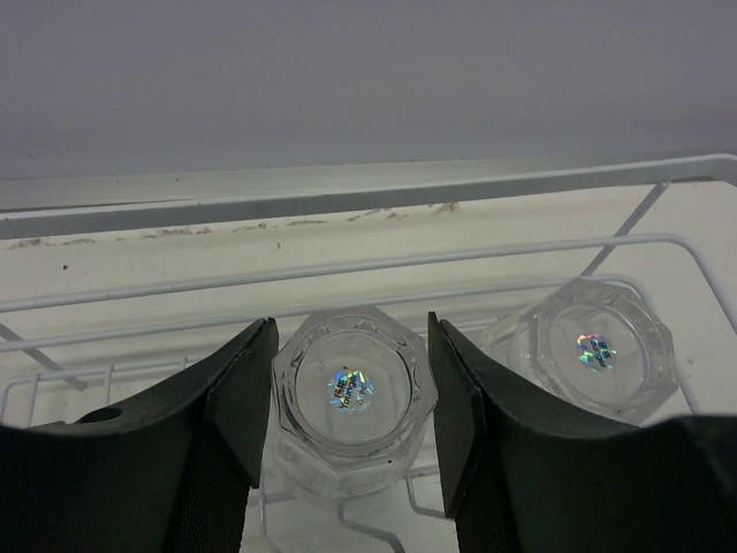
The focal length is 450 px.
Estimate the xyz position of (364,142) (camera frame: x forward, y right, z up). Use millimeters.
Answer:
(281, -7, 86)

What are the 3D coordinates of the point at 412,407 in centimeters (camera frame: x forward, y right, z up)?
(12.6, 1.0, -3.6)

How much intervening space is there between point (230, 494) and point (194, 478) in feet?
0.076

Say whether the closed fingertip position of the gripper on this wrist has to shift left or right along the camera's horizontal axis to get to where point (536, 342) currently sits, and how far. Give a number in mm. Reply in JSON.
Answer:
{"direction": "right", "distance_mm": 59}

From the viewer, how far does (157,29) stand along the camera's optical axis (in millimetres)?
196

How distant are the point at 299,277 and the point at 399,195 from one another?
118 mm

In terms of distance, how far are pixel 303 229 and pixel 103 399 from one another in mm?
130

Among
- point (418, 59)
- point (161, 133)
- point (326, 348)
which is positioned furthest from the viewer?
point (161, 133)

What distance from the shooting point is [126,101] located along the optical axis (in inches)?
9.01

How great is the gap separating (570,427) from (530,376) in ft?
0.266

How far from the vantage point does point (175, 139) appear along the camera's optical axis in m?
0.259

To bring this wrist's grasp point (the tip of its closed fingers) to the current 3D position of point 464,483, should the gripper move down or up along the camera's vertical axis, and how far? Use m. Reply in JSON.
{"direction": "down", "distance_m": 0.017}

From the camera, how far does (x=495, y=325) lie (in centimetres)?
23.7

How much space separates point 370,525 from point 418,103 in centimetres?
22.0

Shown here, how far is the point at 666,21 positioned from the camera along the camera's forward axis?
228 millimetres

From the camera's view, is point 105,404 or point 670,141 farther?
point 670,141

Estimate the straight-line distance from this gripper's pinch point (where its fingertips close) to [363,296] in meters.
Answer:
0.094

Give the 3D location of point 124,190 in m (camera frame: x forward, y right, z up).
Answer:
(0.268, -0.151, 0.054)

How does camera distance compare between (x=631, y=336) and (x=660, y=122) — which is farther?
(x=660, y=122)

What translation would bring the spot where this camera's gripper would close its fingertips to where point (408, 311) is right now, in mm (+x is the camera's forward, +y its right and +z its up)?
(90, 25, 8)

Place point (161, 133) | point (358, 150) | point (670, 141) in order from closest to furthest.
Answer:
point (161, 133) → point (358, 150) → point (670, 141)

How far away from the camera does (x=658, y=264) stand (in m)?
0.268

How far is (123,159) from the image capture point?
26.5cm

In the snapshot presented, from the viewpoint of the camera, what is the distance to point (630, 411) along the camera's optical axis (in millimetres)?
135

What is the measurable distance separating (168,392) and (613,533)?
0.079m

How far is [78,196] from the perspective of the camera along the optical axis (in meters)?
0.263

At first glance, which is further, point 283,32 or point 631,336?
point 283,32
